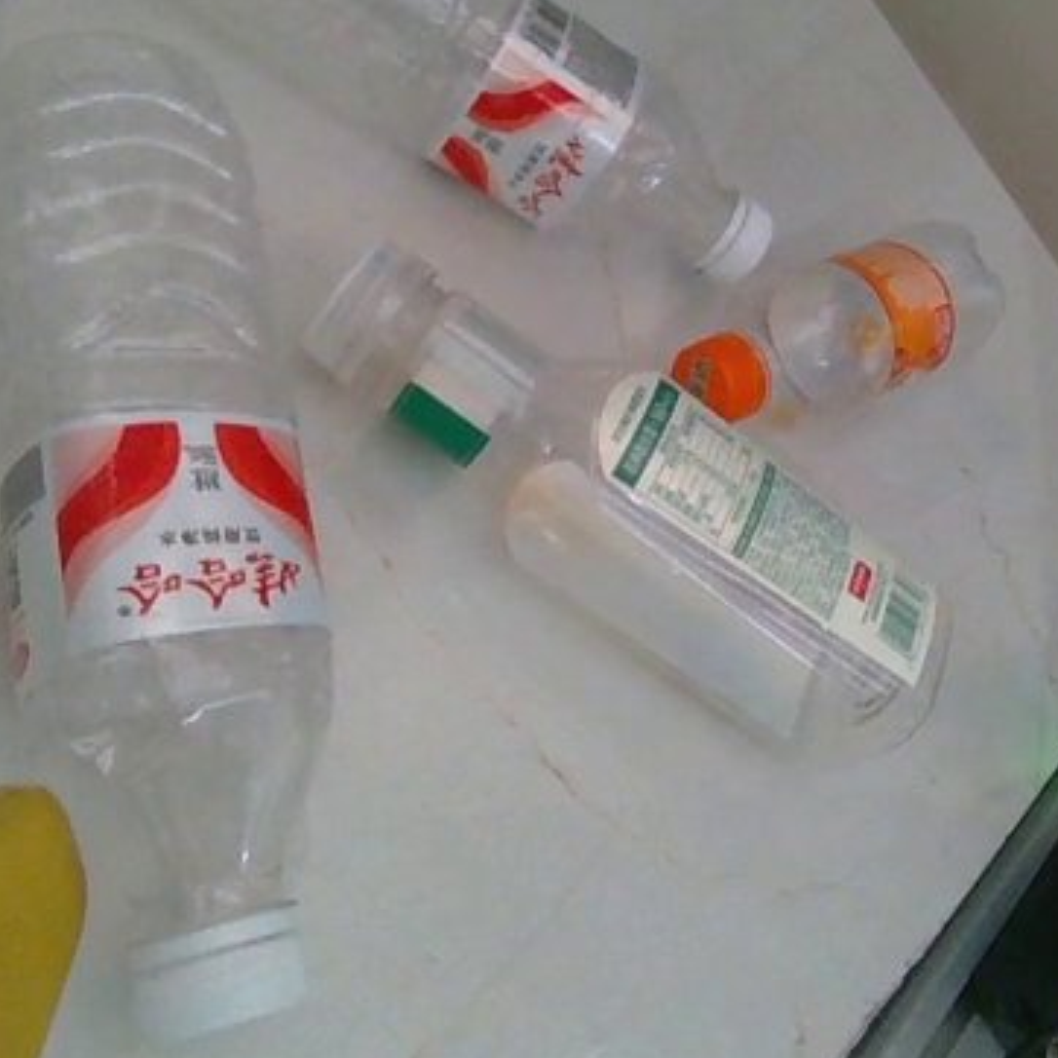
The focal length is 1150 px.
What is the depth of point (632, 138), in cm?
37.6
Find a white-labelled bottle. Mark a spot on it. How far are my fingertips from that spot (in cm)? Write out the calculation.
Where the fingertips would meet: pixel (652, 844), depth ≈ 9.4 cm
White-labelled bottle: pixel (168, 600), depth ≈ 22.3 cm
Forward = object depth - fingertip depth = 22.3 - 9.4 = 12.9 cm
Right of the fingertips ≈ -9.2 cm
Down from the fingertips ≈ 0.1 cm
Distance = √(forward² + right² + down²) = √(12.9² + (-9.2)² + 0.1²) = 15.8 cm
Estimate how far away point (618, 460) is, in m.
0.304
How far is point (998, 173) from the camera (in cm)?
69.3
